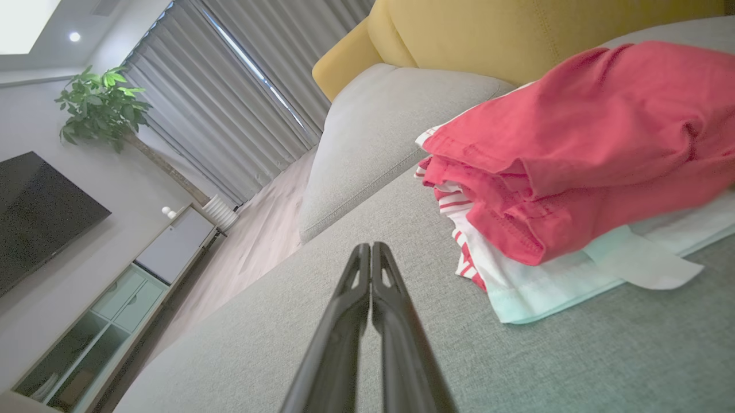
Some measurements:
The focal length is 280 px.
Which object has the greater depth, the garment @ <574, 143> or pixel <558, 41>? Pixel <558, 41> is the more distant one.
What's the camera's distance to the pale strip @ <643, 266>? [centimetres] 13.0 cm or so.
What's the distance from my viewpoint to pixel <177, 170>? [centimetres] It's about 319.7 cm away.
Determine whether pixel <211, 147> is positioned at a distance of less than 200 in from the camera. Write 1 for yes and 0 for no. 1
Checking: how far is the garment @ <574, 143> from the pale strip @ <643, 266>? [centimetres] Just about 6.8 cm.
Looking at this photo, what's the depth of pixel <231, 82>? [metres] About 3.227 m.
